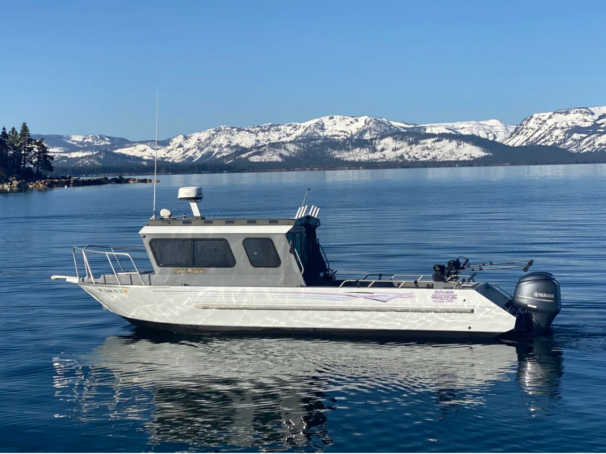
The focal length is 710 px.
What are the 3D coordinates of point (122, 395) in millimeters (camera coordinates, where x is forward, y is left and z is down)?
(14657, 3752, 3487)

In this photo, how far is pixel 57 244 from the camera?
4052cm

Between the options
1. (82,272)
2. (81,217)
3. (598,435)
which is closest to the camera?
(598,435)

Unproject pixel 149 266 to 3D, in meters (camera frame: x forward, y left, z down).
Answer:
(31.38, 6.79, 1.75)

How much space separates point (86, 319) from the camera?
21.2m

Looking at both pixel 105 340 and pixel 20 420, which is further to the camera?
pixel 105 340

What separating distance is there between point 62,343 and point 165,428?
6.73 metres

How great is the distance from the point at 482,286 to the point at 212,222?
23.0 ft

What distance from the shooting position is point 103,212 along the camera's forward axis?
6521 cm

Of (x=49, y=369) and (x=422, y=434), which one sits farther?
(x=49, y=369)

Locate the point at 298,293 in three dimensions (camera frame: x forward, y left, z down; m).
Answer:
(17.66, 0.12, 1.64)

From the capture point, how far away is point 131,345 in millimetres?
18386

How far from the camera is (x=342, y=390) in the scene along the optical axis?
1468 cm

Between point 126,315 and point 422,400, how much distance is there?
342 inches

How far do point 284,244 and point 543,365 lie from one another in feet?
22.1

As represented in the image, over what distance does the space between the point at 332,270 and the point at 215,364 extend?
16.2ft

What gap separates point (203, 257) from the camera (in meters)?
18.5

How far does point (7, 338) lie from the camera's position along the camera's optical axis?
18.8 m

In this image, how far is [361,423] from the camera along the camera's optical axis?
510 inches

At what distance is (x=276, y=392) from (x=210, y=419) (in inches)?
71.2

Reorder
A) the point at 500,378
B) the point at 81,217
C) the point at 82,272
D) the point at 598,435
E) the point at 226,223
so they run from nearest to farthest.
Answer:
1. the point at 598,435
2. the point at 500,378
3. the point at 226,223
4. the point at 82,272
5. the point at 81,217

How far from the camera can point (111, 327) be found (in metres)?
20.2
